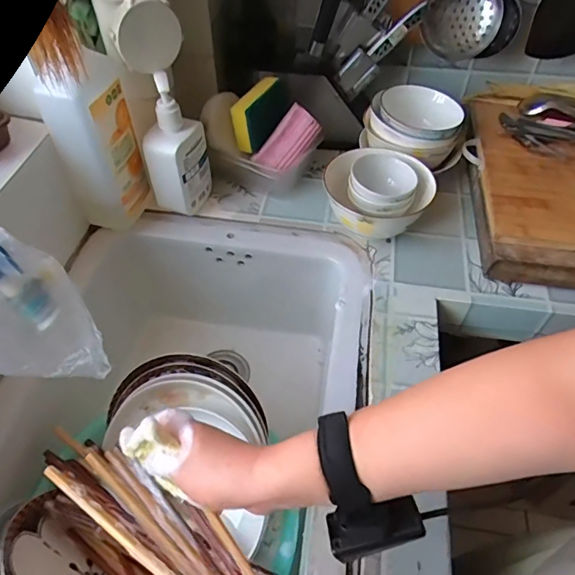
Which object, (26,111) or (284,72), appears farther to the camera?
(284,72)

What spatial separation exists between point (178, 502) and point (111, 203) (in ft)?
1.384

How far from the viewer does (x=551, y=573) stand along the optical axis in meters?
0.336

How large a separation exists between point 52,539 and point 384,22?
2.661 feet

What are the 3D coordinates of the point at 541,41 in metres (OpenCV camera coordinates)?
(0.382, -0.370, 0.712)

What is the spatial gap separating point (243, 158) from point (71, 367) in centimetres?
44.1

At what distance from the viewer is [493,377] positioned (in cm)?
29.8

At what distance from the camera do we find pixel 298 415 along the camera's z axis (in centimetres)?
78.0

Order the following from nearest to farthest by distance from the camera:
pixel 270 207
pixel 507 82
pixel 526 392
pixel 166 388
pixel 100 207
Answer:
pixel 526 392
pixel 166 388
pixel 100 207
pixel 270 207
pixel 507 82

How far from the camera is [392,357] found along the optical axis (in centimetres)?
56.3

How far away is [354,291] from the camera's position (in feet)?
2.086

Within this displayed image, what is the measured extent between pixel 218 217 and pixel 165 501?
439 mm

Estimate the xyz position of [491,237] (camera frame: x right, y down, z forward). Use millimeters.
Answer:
(265, -65, 616)

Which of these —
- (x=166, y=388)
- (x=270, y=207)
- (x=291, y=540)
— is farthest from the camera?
(x=270, y=207)

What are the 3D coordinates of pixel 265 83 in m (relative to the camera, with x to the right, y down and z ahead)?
(-0.033, -0.300, 0.699)

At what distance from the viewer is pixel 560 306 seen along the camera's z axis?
24.11 inches

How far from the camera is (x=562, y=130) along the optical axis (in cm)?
73.5

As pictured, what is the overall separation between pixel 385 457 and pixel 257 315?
1.601 feet

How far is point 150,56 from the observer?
0.590 m

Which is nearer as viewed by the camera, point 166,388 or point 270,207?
point 166,388

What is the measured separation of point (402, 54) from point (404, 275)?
41.5 centimetres

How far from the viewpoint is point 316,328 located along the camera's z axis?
0.779m

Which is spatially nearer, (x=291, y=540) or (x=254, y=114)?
(x=291, y=540)
